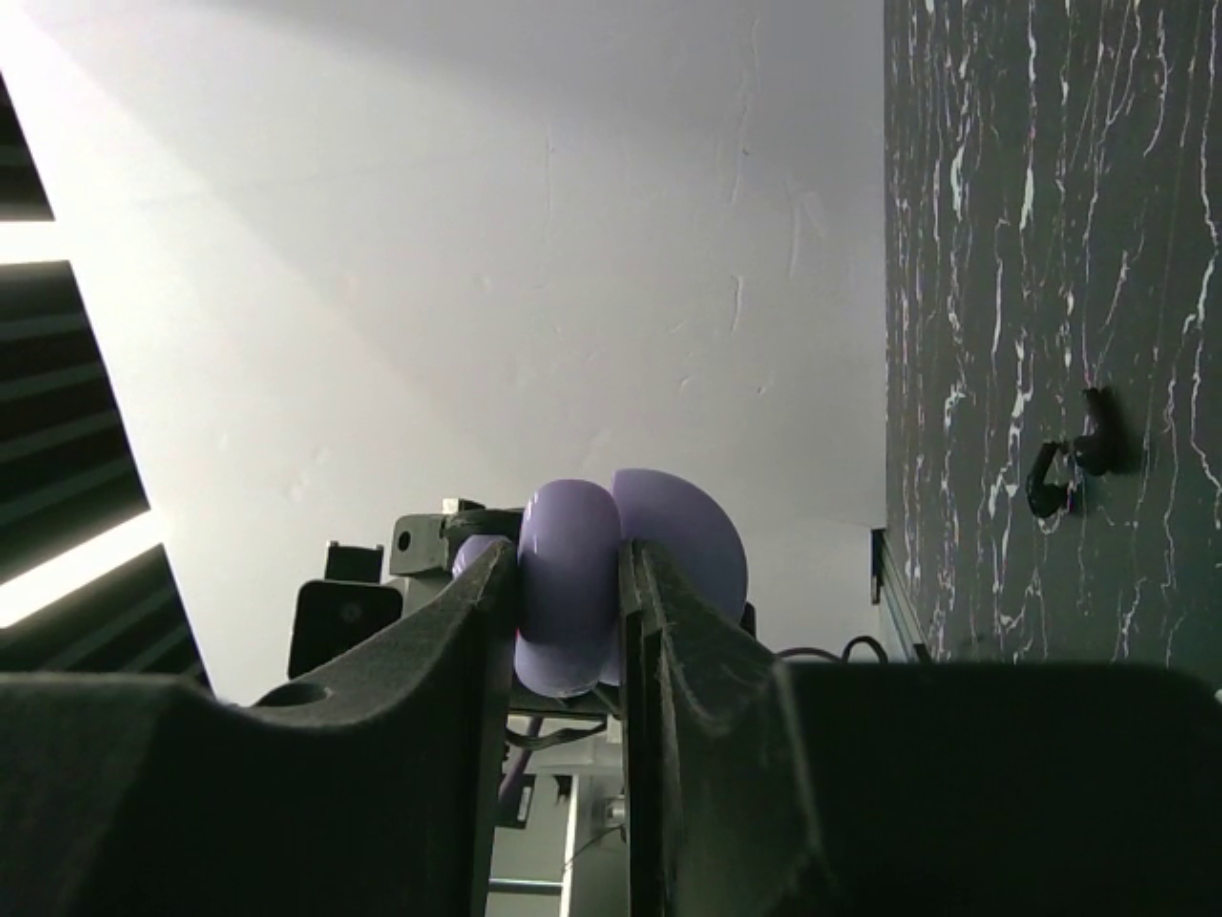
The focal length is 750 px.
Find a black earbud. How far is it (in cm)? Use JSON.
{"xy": [1045, 497], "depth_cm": 31.4}
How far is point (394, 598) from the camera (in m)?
0.305
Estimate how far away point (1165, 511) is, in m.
0.234
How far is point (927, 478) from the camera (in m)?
0.582
